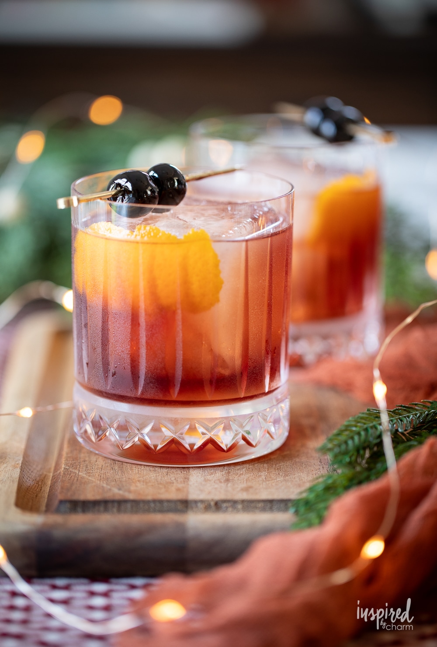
**Question:** How distant is the cherry on cocktail pick at 144,188 from the surface at 360,280, in centimeters? Just the number.
**Answer:** 18.2

**Question:** What is the Euclidean distance between the rocks glass at 183,321 and the surface at 280,375, in centimeters? Just the number.
**Answer:** 5.2

**Question:** Depth estimate for the rocks glass at 183,321, please. [centimeters] Just the number.
**Answer:** 41.0

